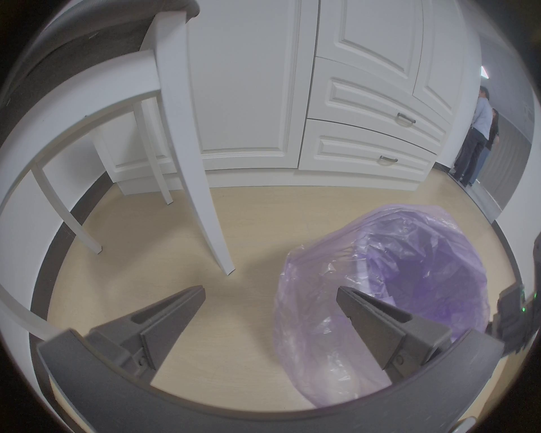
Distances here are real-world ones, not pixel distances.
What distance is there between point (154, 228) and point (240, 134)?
0.412m

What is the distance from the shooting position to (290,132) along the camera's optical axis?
417mm

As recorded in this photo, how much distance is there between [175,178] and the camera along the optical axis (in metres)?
0.497

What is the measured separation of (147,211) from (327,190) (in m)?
0.723

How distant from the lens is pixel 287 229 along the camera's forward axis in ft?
1.424

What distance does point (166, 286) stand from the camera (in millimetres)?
289

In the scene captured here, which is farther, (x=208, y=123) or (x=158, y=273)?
(x=208, y=123)

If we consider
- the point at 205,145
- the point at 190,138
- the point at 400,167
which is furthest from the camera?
the point at 400,167

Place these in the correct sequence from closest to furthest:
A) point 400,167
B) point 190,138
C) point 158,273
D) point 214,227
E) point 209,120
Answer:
point 190,138
point 214,227
point 158,273
point 209,120
point 400,167

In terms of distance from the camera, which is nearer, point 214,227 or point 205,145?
point 214,227

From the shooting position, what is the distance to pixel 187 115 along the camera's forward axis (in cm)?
10.4

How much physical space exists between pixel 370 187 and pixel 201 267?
0.773 meters

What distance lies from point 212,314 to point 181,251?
19.2cm

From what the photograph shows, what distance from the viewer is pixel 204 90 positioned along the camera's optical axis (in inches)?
11.67

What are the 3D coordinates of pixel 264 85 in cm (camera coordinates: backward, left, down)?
(-30.9, 1.5, -35.3)

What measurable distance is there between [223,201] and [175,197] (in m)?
0.206

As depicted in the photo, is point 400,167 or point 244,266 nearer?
point 244,266

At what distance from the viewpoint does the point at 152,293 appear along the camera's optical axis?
0.271m

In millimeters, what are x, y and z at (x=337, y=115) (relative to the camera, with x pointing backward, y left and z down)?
(-376, -209, -318)

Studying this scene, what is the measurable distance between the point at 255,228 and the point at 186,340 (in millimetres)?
333

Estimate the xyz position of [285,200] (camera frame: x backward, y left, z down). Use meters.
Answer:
(-0.526, -0.055, -0.062)

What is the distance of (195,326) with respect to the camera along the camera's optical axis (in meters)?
0.240

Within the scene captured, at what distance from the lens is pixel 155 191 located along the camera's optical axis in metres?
0.529
